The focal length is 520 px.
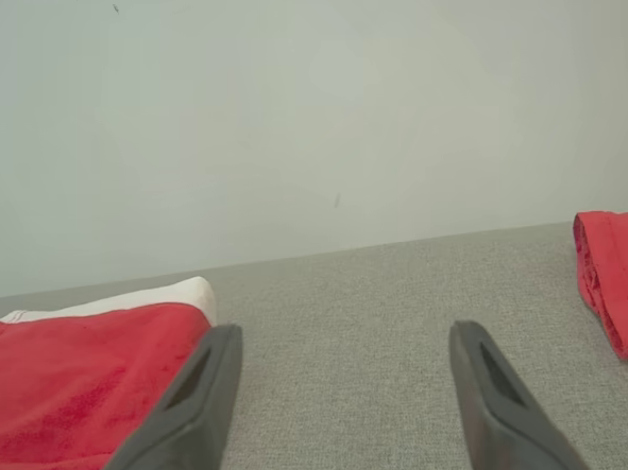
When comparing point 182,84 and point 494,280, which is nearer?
point 494,280

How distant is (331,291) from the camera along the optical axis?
1.291 ft

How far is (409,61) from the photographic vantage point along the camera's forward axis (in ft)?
1.861

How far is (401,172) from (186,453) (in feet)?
1.800

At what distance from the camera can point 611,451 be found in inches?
7.79

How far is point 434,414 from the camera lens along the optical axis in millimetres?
242

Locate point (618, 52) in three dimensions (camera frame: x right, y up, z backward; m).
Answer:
(0.301, 0.181, -0.521)

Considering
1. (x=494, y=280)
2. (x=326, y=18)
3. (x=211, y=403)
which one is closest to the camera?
(x=211, y=403)

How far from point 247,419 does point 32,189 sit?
0.564m

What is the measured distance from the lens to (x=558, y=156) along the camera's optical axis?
562mm

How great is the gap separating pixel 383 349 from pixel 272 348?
7.4cm

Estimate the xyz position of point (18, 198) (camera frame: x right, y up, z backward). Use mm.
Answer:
(-377, 43, -716)

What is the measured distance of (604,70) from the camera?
52.9 cm

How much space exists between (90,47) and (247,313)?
409mm

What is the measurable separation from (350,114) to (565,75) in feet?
0.738

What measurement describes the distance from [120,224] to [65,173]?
8.6 centimetres

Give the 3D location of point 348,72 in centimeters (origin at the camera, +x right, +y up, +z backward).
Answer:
(3.7, 16.9, -58.5)

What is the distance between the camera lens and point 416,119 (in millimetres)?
584

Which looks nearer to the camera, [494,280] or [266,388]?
[266,388]

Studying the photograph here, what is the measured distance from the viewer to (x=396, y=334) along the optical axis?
0.313m

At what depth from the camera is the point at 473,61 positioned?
55.4 cm

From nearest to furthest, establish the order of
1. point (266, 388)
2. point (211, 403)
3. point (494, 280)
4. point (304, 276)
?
point (211, 403) → point (266, 388) → point (494, 280) → point (304, 276)

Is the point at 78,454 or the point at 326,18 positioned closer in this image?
the point at 78,454
